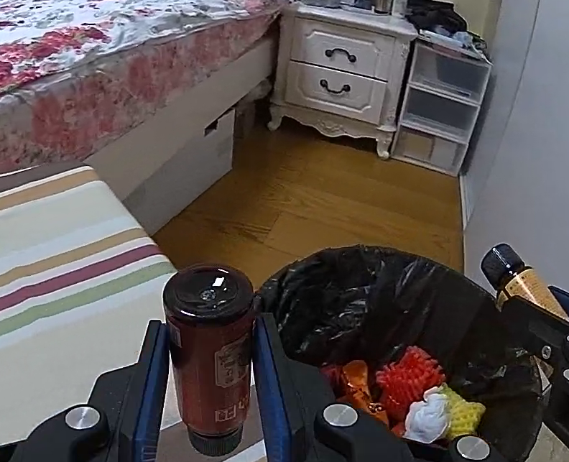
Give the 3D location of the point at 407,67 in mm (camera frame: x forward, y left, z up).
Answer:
(1637, -511, 640)

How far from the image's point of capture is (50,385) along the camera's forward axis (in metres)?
0.199

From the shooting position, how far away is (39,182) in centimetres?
33.4

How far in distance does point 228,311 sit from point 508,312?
13.6 centimetres

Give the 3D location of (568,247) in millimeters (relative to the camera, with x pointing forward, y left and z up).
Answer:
(638, -489, -29)

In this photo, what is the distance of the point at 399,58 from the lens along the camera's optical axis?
1587 millimetres

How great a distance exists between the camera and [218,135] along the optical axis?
141.1 cm

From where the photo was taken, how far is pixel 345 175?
1.679m

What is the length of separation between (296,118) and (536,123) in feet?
3.591

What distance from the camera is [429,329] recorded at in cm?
43.2

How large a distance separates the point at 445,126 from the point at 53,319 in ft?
5.811

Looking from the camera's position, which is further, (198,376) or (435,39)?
(435,39)

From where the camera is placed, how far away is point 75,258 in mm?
273

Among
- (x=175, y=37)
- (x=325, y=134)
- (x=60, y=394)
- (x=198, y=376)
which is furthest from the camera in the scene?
(x=325, y=134)

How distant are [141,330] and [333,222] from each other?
4.036ft

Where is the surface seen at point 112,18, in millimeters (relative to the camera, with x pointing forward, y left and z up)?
(840, 365, 475)

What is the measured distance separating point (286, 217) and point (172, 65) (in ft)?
2.038

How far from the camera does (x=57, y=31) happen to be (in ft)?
2.426

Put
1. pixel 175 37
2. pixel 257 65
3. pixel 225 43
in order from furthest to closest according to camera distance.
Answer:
pixel 257 65 > pixel 225 43 > pixel 175 37

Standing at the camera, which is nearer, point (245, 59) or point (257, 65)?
point (245, 59)

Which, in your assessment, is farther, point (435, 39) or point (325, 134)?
point (325, 134)

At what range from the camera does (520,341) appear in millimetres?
163

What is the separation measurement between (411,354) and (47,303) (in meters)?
0.305
